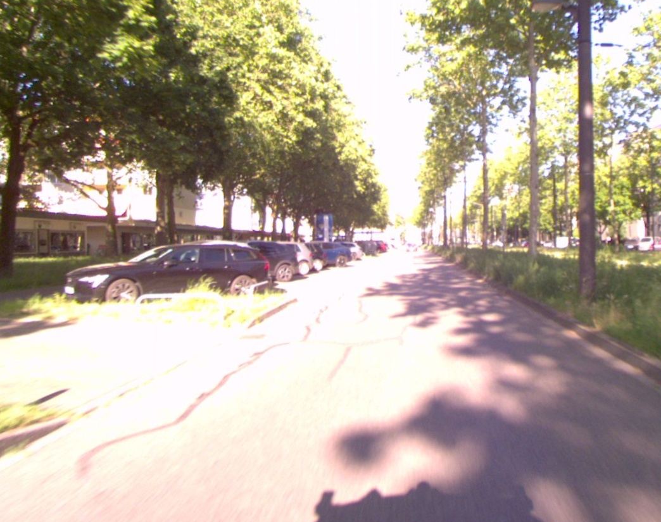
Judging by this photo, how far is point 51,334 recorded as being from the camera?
10.5m

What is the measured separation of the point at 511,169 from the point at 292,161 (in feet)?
151

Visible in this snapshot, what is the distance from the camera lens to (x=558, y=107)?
5002cm

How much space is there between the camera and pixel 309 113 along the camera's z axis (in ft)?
103

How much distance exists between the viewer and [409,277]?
24176 mm

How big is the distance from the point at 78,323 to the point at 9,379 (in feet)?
12.3

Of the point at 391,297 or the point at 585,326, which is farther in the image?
the point at 391,297

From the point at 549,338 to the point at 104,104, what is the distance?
1408cm

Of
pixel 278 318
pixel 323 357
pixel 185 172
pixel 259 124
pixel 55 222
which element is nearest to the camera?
pixel 323 357

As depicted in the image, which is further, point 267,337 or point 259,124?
point 259,124

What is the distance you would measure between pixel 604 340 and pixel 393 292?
33.7 ft

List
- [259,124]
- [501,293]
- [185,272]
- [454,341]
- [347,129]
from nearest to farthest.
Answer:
[454,341]
[185,272]
[501,293]
[259,124]
[347,129]

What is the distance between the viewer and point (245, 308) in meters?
12.8

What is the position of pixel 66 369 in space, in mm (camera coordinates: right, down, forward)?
(-3258, 1370, 8084)

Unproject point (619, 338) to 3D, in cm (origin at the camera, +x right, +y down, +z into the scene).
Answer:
(399, 107, 738)

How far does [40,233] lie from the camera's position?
45987 millimetres

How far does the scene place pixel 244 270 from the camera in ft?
49.5

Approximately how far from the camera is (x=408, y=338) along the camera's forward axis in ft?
31.6

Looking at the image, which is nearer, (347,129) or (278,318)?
(278,318)

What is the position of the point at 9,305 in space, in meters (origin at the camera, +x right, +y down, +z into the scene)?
(-6.33, 0.90, 12.99)

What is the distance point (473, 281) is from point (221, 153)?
420 inches

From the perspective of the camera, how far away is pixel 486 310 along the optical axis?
1256 cm

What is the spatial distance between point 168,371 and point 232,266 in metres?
6.86
